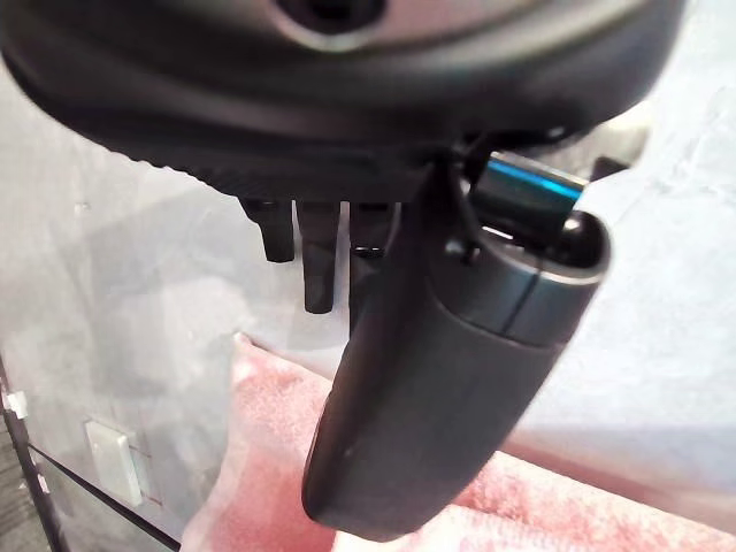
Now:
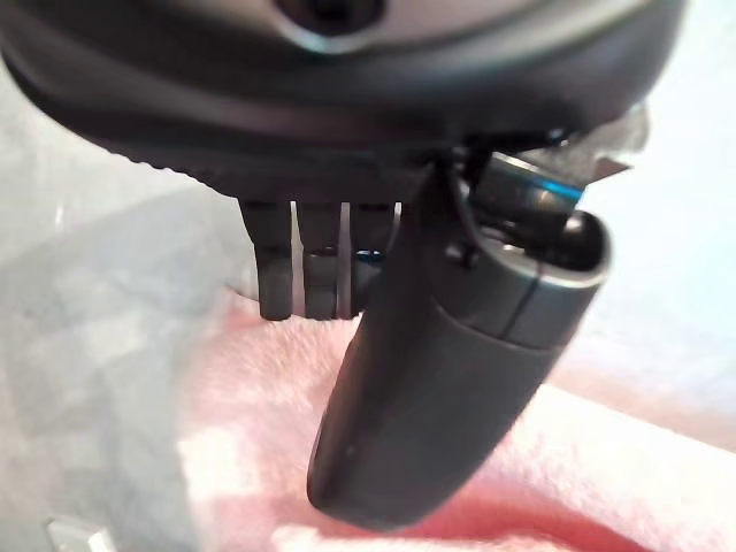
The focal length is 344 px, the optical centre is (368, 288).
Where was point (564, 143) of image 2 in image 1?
on the gripper
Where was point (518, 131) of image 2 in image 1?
on the gripper
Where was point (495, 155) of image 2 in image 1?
on the gripper
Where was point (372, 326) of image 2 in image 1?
on the gripper
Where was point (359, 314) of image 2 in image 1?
on the gripper
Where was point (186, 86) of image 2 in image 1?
on the gripper
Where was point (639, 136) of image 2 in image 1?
on the gripper
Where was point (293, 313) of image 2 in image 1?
moved
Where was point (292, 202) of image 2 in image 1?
on the gripper
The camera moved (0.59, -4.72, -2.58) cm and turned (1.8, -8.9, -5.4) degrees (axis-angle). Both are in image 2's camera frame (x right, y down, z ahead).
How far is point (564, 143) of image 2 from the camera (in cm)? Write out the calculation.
Match in image 1: it moves with the camera, so can't triangulate
Estimated depth ≈ 5.2 cm
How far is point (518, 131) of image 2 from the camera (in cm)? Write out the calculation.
Match in image 1: it moves with the camera, so can't triangulate
Estimated depth ≈ 4.9 cm
